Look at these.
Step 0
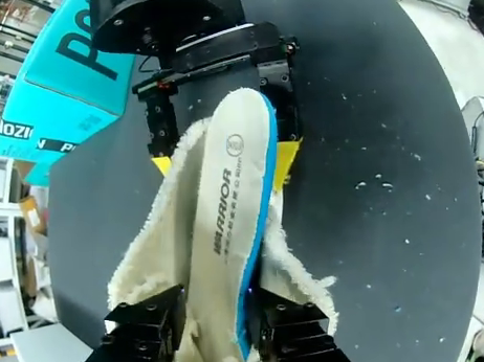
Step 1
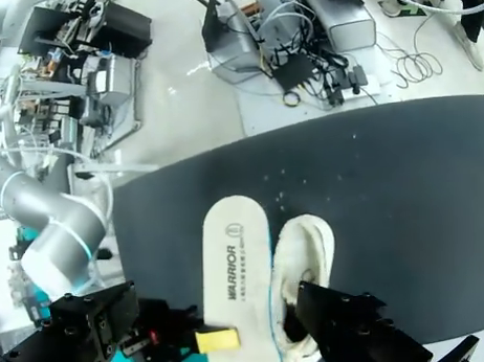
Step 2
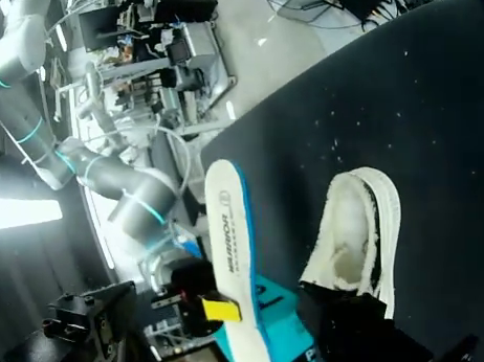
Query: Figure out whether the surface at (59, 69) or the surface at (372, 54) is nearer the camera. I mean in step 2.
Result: The surface at (372, 54), I think.
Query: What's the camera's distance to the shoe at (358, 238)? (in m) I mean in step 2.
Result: It's 0.239 m away.
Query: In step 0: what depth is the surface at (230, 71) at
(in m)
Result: Somewhere near 0.206 m.
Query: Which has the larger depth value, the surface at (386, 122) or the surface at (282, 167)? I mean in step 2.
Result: I think the surface at (282, 167).
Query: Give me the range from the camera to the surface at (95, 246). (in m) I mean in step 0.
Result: Around 0.250 m.
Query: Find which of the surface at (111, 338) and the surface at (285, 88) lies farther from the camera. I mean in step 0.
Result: The surface at (285, 88) is the farther one.
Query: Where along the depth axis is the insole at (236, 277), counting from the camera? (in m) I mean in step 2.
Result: Maybe 0.171 m.
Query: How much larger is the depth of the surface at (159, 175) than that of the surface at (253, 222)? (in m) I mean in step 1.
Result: Approximately 0.302 m.
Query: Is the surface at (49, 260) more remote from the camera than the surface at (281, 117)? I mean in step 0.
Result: Yes
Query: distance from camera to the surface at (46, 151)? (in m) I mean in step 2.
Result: Depth: 0.414 m.
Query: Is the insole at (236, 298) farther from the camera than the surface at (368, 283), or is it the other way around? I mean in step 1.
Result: the surface at (368, 283)
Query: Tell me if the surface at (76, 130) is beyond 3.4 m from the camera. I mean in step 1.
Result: No
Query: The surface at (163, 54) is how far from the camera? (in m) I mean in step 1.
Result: Approximately 1.579 m.
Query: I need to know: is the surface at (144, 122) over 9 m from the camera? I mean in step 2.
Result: No
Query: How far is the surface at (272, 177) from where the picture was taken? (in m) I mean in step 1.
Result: Its depth is about 0.350 m.
